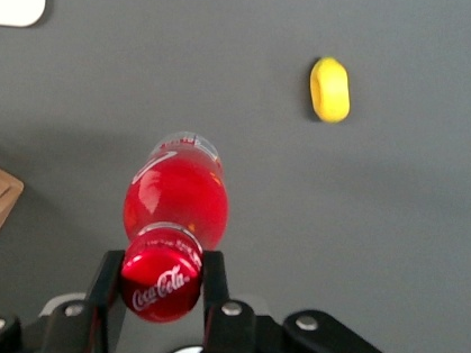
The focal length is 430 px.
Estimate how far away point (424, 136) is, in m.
0.605
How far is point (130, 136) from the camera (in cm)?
60.9
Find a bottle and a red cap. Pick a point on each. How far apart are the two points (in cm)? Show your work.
Bottle: pixel (175, 199), depth ≈ 18.1 cm
Red cap: pixel (161, 273), depth ≈ 13.3 cm
Difference across the image ≈ 1.5 cm
Depth difference = 18.1 - 13.3 = 4.8 cm
Distance = √(difference across the image² + depth difference²) = √(1.5² + 4.8²) = 5.0 cm
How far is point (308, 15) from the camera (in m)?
0.562
